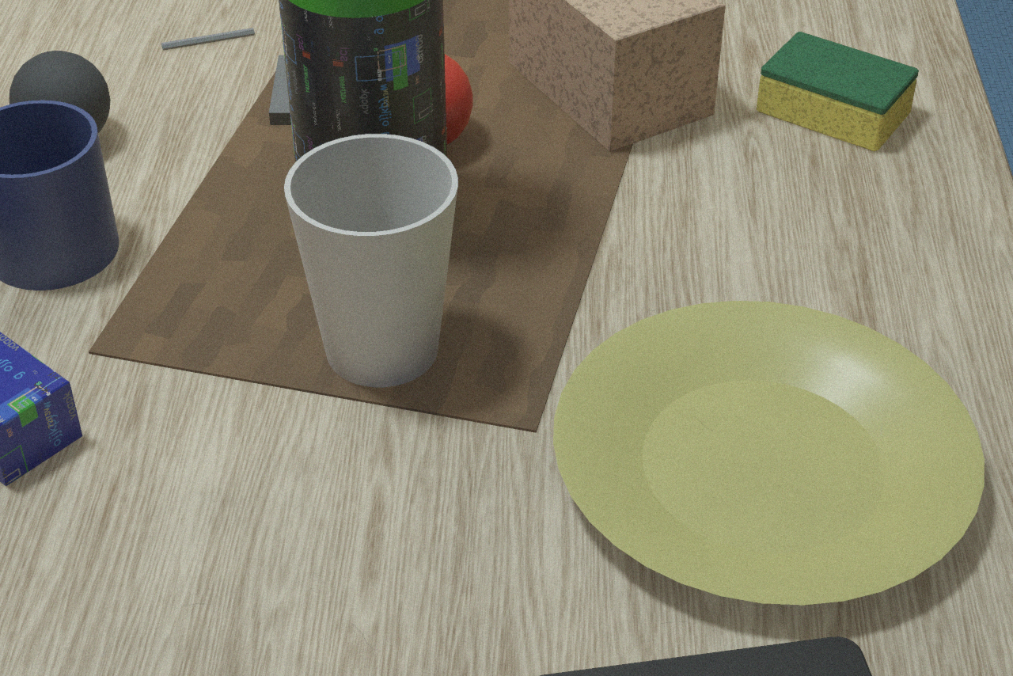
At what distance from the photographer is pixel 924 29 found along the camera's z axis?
1124mm

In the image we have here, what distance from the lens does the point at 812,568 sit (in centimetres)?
74.3

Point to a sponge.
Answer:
(836,90)

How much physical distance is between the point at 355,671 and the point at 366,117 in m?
0.308

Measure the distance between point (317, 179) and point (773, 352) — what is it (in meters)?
0.255

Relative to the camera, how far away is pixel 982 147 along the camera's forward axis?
3.334ft

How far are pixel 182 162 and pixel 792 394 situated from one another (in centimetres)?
41.0

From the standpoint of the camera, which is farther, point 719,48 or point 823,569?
point 719,48

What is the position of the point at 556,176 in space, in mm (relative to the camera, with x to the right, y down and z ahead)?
(31, -99, 989)

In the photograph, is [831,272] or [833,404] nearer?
[833,404]

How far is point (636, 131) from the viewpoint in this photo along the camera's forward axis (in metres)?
1.010

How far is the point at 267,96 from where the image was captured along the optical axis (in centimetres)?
105.6

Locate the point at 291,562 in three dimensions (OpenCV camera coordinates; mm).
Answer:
(-101, 105, 759)

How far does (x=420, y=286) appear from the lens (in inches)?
31.59

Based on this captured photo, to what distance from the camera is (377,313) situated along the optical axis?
804 millimetres

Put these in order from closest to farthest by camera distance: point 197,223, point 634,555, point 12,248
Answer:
point 634,555 → point 12,248 → point 197,223

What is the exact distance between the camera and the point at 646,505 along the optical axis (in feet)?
2.547

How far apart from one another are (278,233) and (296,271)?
3.8 cm

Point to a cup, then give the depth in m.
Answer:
(380, 271), 0.783 m
